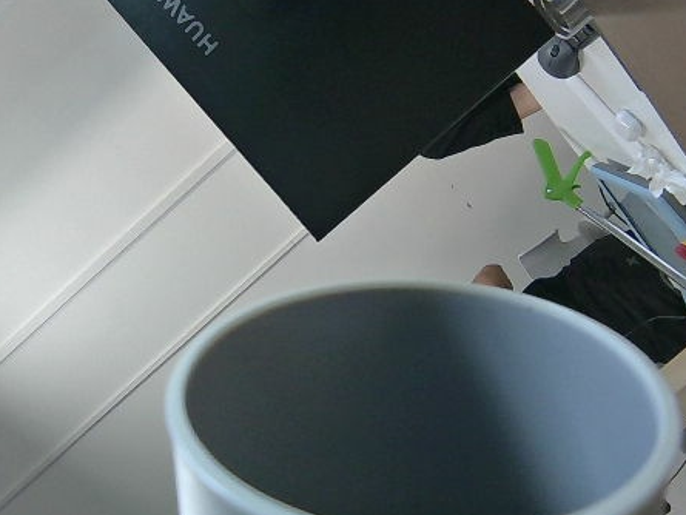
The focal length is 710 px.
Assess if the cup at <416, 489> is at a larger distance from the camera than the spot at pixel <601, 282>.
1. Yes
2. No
2. No

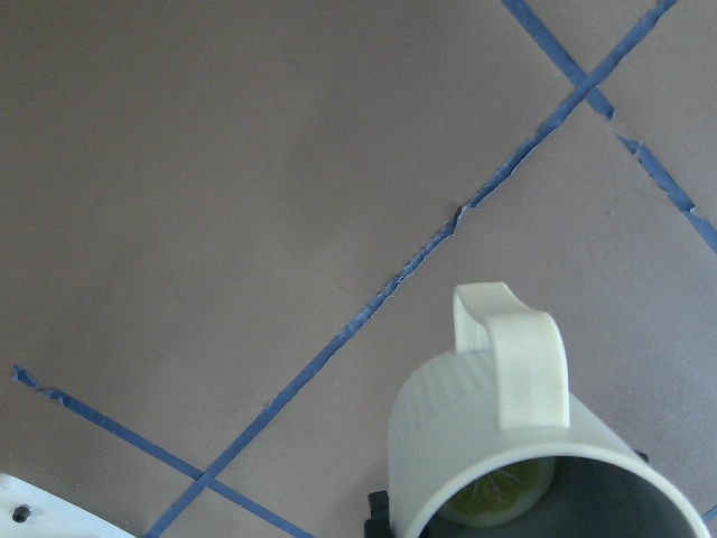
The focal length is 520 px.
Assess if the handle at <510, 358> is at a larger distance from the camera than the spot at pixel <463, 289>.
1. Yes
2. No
2. No

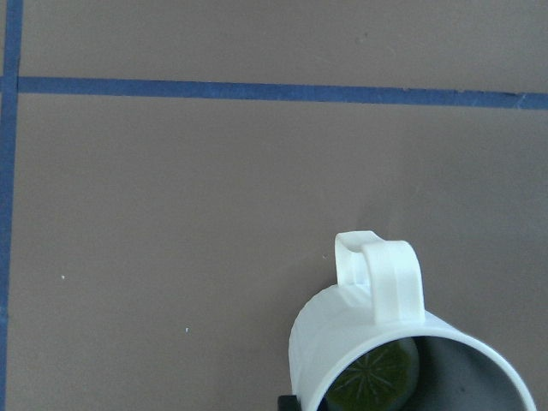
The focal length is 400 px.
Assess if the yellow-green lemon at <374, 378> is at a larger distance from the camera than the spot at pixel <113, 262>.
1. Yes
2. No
2. No

